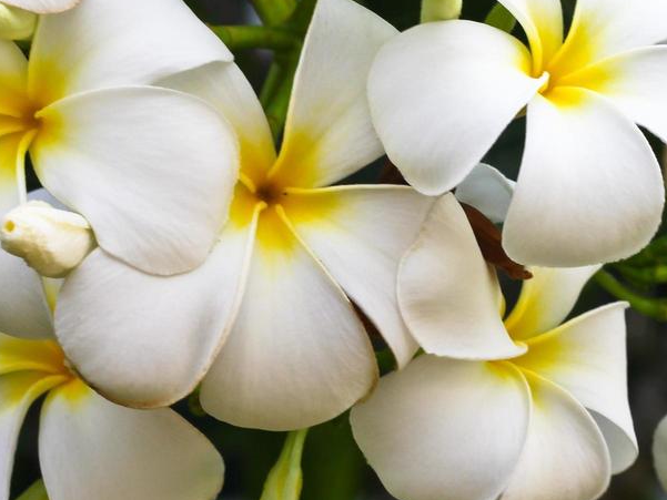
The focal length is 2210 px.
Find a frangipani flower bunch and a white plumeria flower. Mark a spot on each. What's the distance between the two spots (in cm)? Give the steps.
Frangipani flower bunch: at (357, 155), depth ≈ 40.8 cm
White plumeria flower: at (265, 258), depth ≈ 39.8 cm
Offset in the image plane ≈ 2.5 cm
Depth offset = 40.8 - 39.8 = 1.0 cm
Total distance = sqrt(offset in the image plane^2 + depth offset^2) = sqrt(2.5^2 + 1.0^2) = 2.7 cm
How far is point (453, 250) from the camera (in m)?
0.403
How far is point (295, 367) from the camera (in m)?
0.392
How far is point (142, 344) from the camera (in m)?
0.382
